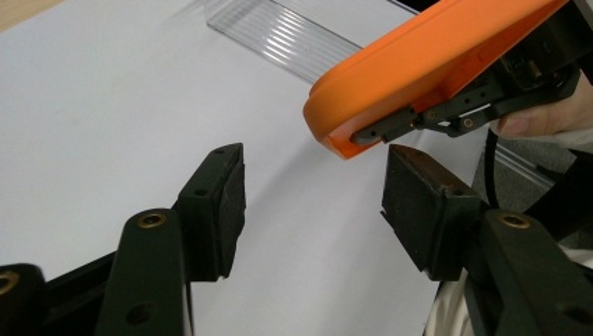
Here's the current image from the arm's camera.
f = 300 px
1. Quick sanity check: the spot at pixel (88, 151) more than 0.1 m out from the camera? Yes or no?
Yes.
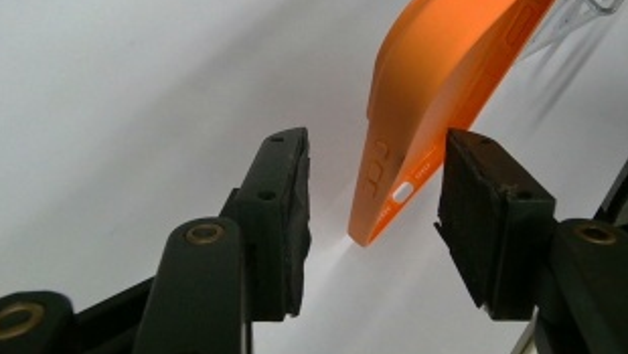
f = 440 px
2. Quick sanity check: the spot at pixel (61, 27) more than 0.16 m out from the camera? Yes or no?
Yes.
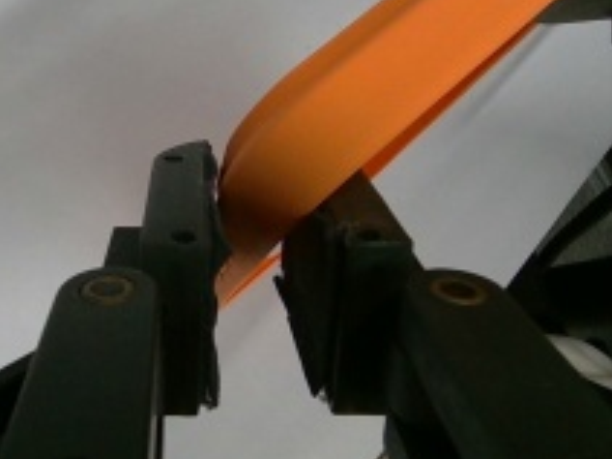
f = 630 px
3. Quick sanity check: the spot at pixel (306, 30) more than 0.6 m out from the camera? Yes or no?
No.
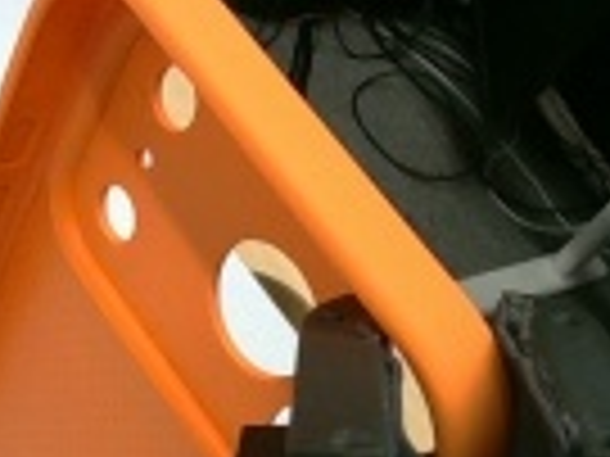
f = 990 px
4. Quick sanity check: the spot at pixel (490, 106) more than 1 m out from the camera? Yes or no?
Yes.
